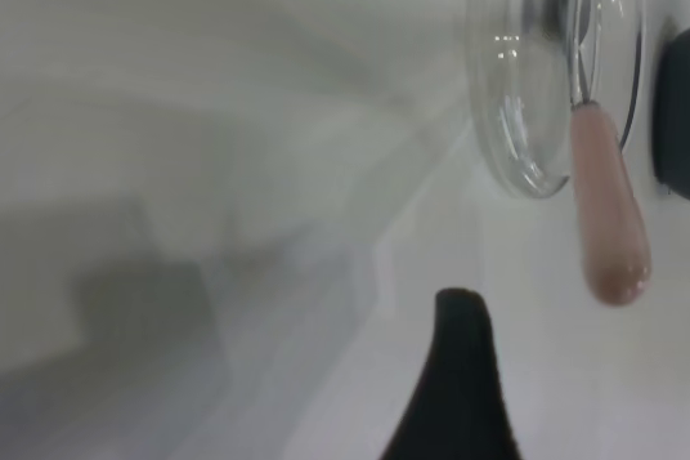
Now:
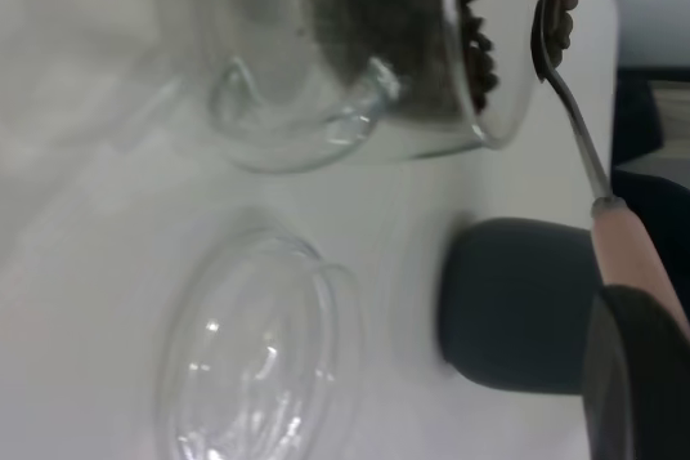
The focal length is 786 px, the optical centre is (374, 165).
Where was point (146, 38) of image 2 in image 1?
out of view
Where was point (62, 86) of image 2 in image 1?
out of view
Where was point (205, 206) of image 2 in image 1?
out of view
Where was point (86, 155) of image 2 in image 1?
out of view
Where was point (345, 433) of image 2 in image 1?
hidden
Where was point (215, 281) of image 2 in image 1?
out of view
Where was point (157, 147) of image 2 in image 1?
out of view
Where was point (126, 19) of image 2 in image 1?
out of view
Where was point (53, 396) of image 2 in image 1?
out of view
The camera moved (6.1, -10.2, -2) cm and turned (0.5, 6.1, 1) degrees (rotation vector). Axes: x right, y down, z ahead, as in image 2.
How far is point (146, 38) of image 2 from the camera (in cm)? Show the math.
Same point in image 1: out of view, so can't triangulate
Estimated depth ≈ 20.8 cm
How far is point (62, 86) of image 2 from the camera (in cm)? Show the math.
Same point in image 1: out of view, so can't triangulate
Estimated depth ≈ 18.3 cm
